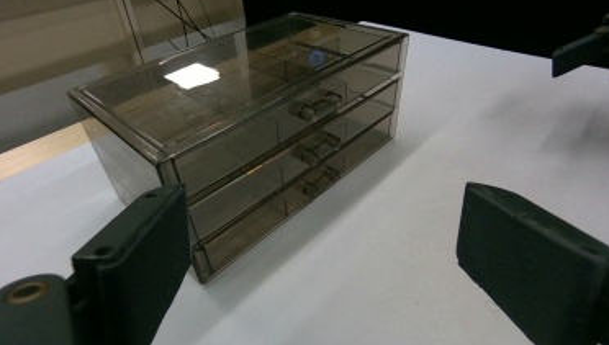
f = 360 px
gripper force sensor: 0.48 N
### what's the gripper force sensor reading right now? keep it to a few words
0.48 N

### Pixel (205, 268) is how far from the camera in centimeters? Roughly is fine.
23

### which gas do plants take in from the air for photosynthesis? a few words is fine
carbon dioxide

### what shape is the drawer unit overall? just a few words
a rectangular box

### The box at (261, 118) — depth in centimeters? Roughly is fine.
22

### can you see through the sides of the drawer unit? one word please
yes

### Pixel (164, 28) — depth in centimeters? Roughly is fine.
153

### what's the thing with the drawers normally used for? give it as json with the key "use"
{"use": "storing and organizing small items"}

